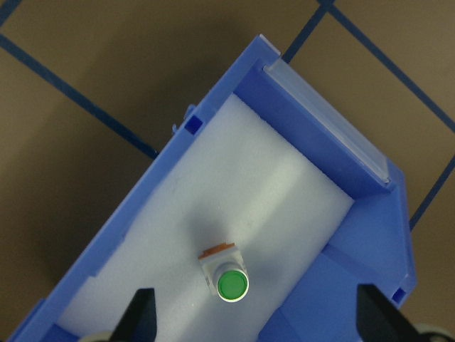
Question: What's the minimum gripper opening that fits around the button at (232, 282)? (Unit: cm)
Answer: 2.8 cm

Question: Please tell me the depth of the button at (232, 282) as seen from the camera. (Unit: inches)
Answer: 11.9 in

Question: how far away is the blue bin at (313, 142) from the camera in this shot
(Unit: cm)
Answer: 32.6 cm

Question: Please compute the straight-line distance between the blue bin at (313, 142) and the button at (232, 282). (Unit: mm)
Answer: 155 mm

